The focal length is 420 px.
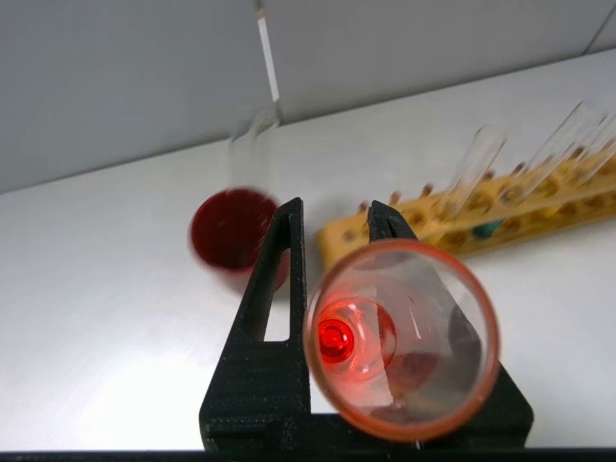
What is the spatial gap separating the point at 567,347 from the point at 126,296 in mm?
431

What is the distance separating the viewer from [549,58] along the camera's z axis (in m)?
0.521

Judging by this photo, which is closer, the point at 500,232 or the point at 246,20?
the point at 246,20

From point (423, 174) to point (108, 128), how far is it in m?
0.354

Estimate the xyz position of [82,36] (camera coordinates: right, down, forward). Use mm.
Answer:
(-198, -170, 357)

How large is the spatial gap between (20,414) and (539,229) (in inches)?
21.07

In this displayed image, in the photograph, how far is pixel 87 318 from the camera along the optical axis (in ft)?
1.390

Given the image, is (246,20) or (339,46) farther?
(339,46)

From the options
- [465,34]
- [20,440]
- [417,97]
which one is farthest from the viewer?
[417,97]

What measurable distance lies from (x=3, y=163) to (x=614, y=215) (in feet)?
2.169

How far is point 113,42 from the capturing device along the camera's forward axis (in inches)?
14.48

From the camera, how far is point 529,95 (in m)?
0.500

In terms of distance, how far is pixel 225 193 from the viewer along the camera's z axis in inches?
14.34

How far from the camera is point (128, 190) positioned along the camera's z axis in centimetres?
48.7

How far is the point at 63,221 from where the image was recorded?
47.6 cm

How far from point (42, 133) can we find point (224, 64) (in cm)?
21.2

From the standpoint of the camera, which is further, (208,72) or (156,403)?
(208,72)

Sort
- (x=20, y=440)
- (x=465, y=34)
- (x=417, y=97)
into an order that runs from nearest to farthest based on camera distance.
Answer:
(x=20, y=440)
(x=465, y=34)
(x=417, y=97)

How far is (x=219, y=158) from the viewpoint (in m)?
0.496

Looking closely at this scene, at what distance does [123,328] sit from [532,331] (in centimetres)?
39.6

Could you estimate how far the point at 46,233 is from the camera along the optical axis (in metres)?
0.472

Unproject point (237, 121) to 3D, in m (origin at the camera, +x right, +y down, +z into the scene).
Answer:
(-0.084, -0.130, 0.491)

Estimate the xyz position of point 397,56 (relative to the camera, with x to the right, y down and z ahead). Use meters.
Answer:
(0.100, -0.194, 0.459)
